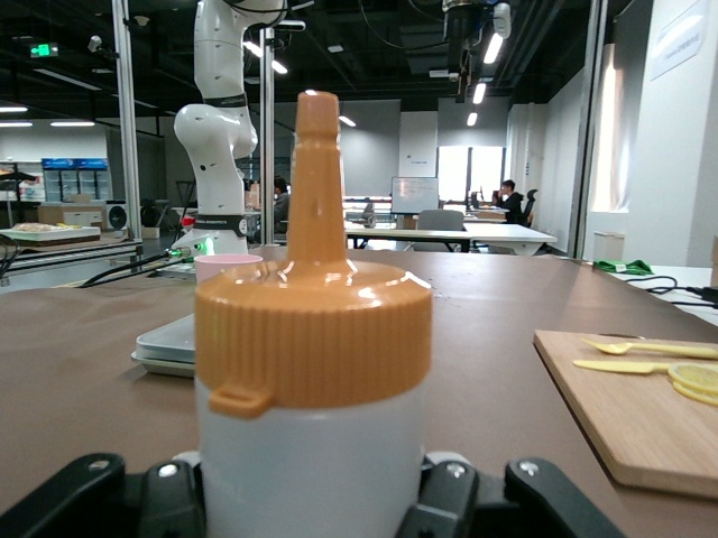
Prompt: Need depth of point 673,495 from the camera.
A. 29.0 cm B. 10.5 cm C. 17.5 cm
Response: A. 29.0 cm

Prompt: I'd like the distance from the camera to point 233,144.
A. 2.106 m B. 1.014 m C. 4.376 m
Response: B. 1.014 m

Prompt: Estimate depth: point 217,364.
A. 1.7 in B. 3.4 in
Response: B. 3.4 in

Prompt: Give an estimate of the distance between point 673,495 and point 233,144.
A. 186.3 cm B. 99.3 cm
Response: B. 99.3 cm

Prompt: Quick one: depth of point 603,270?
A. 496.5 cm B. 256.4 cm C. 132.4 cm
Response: C. 132.4 cm

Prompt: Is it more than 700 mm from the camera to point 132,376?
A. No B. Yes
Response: A. No

